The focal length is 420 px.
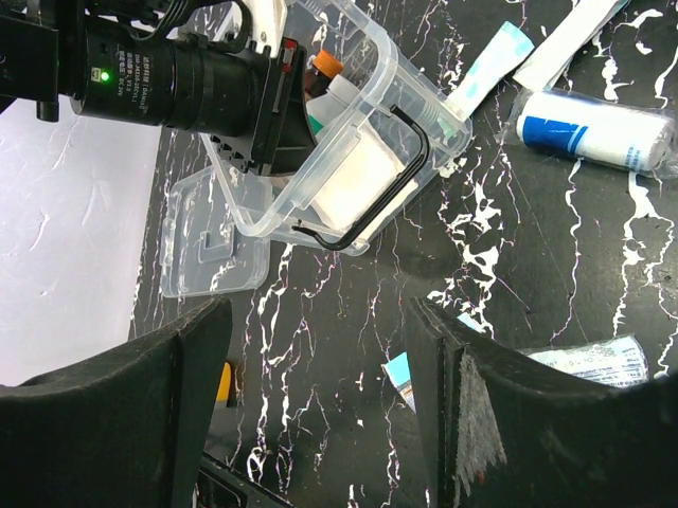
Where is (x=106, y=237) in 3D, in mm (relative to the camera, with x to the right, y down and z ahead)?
(-395, -34, 701)

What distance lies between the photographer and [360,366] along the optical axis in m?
0.37

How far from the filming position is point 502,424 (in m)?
0.07

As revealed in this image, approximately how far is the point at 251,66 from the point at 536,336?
26.3 cm

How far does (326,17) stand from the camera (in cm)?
46.3

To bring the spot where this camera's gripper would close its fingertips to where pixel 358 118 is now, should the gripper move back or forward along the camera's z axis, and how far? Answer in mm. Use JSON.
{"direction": "forward", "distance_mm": 99}

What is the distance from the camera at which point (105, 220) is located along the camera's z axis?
0.70m

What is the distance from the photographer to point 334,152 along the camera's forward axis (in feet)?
0.85

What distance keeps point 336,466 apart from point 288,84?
317 millimetres

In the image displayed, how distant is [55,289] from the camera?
65.0cm

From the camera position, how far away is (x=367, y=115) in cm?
24.7

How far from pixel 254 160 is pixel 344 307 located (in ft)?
0.53

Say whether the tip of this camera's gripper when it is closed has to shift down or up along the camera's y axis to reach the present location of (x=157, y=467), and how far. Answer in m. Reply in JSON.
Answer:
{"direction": "down", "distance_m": 0.027}

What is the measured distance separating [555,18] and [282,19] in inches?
7.71

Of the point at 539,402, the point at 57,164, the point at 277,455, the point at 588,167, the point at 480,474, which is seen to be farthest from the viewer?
the point at 57,164

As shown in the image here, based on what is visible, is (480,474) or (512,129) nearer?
(480,474)

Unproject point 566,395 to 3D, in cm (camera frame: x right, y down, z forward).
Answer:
(2.7, 1.6, 4.9)

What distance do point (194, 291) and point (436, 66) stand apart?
16.28 inches

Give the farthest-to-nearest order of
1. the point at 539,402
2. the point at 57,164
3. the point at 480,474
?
the point at 57,164 → the point at 480,474 → the point at 539,402

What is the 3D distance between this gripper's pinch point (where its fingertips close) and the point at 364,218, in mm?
152

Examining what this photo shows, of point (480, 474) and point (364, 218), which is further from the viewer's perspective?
point (364, 218)

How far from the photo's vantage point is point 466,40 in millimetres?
344

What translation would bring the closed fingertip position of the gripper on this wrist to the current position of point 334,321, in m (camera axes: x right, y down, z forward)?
(0.003, 0.043, 0.246)

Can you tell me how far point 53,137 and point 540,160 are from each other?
0.69 m

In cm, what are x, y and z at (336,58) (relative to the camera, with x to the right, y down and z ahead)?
(-0.4, -21.7, 45.1)

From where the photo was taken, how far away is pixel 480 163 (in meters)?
0.32

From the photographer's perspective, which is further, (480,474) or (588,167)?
(588,167)
